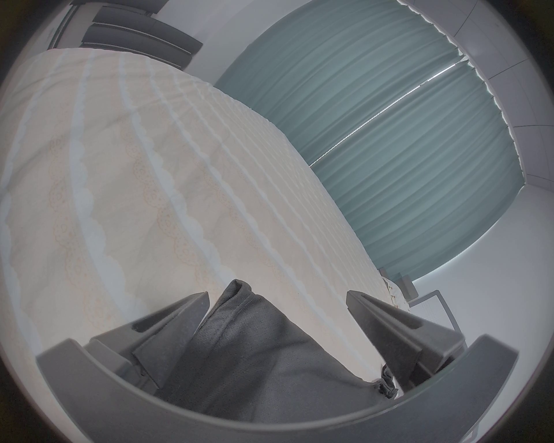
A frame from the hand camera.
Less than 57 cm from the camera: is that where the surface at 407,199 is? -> No.
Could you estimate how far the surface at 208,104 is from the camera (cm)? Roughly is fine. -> 32 cm.
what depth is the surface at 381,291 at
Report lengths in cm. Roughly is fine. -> 75 cm.
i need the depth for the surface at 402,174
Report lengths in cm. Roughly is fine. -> 106 cm.
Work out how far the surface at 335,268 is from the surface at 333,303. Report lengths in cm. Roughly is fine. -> 11 cm.
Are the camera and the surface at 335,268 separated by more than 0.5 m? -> No.
